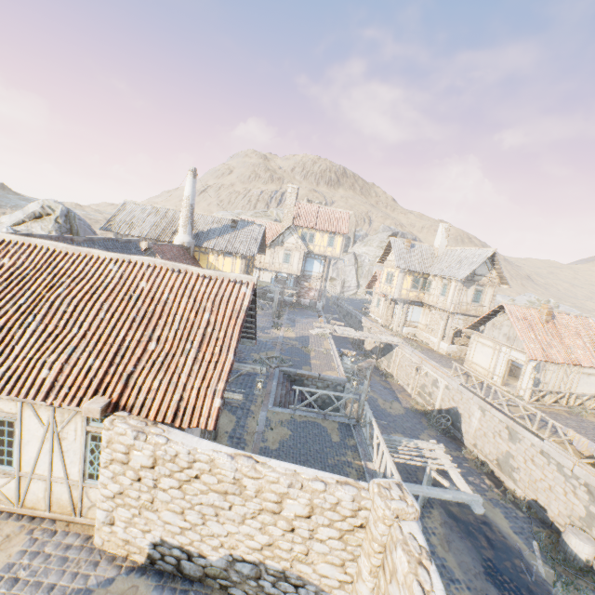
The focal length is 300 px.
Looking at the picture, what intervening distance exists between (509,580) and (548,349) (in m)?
14.1

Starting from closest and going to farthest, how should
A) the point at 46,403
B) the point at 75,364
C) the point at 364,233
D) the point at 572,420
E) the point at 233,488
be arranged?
the point at 233,488, the point at 46,403, the point at 75,364, the point at 572,420, the point at 364,233

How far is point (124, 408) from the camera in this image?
21.5 ft

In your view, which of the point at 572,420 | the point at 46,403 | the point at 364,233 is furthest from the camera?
the point at 364,233

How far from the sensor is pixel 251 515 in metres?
5.78

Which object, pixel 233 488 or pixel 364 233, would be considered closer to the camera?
pixel 233 488

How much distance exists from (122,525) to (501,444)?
18.7m

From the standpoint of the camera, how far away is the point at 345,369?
26.0m

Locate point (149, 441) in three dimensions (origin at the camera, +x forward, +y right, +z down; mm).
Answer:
(5934, -2958, 2865)

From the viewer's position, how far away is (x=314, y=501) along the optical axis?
215 inches

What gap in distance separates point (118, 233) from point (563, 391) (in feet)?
116

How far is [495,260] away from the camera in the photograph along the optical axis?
1027 inches

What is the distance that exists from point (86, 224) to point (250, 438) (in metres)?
22.1

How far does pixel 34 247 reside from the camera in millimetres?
8750

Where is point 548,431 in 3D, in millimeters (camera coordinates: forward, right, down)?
(14586, 12330, 6586)

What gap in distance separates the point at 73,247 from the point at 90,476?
6235 millimetres

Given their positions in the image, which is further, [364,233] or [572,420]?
[364,233]

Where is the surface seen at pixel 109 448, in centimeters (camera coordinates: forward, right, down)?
(612, -387, 311)

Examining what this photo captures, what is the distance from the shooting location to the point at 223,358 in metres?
7.42

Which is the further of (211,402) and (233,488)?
(211,402)

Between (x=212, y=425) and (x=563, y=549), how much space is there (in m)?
15.7

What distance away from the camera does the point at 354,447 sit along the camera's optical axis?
11.6 metres

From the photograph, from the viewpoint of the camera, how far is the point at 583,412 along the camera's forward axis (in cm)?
1866
